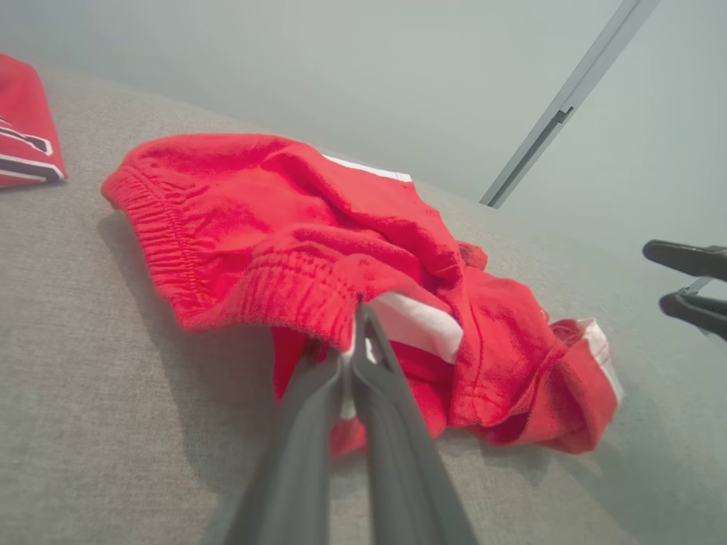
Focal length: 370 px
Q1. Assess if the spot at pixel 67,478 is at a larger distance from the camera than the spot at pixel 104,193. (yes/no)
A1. no

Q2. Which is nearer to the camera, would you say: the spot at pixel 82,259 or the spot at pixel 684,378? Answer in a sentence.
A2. It looks like the spot at pixel 82,259 is nearer.

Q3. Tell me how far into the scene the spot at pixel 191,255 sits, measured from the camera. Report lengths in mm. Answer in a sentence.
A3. I'd say 149 millimetres.

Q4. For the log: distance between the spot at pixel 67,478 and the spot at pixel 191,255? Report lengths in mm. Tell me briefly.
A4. Estimated: 83 millimetres.

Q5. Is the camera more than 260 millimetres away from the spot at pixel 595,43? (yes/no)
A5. yes

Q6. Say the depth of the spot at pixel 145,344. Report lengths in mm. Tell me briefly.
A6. About 143 millimetres.

